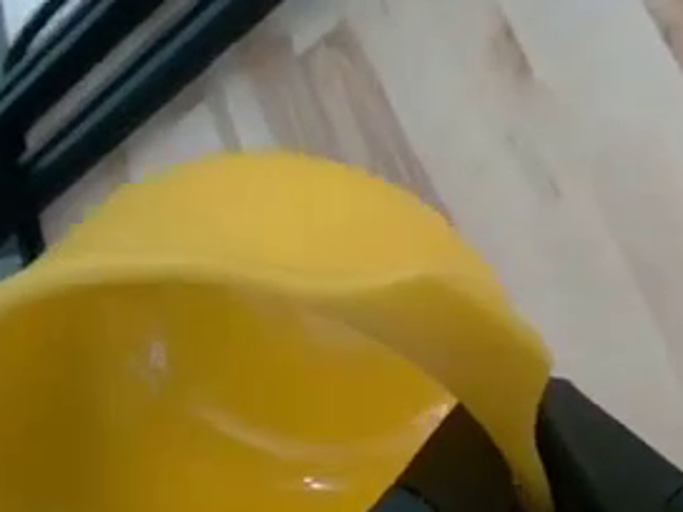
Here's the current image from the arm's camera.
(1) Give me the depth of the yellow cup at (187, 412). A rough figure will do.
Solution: Approx. 125 mm.
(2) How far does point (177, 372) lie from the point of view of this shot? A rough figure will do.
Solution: Approx. 123 mm.
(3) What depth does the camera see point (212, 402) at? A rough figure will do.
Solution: Approx. 125 mm.
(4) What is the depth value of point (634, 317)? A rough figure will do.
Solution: Approx. 247 mm.
